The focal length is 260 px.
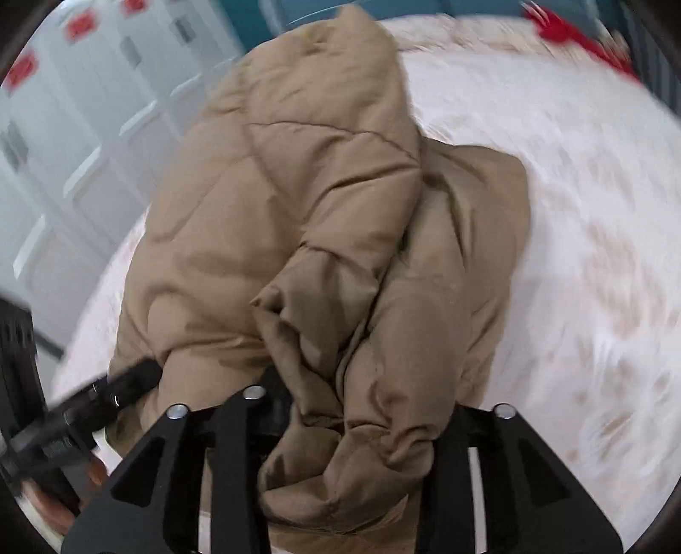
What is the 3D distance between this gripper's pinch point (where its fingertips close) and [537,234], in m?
0.168

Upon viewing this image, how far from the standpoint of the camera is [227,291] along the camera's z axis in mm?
97

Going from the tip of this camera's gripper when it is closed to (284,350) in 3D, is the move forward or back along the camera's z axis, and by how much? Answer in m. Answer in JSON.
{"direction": "back", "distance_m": 0.051}

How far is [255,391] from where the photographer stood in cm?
7.4

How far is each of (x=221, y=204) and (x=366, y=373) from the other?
84 mm

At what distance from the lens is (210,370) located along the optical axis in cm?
9.6

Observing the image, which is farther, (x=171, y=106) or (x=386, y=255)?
(x=171, y=106)

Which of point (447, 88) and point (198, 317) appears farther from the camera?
point (447, 88)

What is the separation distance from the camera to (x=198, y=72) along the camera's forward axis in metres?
1.082

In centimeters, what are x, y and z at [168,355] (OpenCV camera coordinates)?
(-8.5, 3.9, 10.6)

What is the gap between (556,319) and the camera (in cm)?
12.1

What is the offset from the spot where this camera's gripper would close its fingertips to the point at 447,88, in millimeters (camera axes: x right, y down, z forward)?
(203, -394, 245)

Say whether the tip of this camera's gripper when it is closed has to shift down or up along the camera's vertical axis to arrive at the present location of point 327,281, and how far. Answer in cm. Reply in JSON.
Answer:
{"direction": "up", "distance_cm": 3.5}

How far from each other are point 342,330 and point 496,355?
10.5cm

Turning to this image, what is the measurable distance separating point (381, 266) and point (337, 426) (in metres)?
0.053

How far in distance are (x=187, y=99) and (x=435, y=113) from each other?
1502 mm

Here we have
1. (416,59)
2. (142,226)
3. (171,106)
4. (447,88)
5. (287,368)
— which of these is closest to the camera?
(287,368)

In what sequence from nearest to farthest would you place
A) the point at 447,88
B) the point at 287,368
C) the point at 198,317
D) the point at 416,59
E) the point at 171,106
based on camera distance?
the point at 287,368, the point at 198,317, the point at 447,88, the point at 416,59, the point at 171,106

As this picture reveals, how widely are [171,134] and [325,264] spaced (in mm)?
1533

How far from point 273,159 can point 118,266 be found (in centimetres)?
55.2

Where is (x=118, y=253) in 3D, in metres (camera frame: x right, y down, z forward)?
(-0.532, -0.056, 0.461)

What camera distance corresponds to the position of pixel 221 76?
48.96 inches

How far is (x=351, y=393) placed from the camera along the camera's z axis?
69 millimetres

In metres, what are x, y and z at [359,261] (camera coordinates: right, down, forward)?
(0.006, -0.005, 0.080)

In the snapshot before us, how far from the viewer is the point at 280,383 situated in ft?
0.260

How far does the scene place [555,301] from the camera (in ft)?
0.419

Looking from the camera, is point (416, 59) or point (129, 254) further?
point (416, 59)
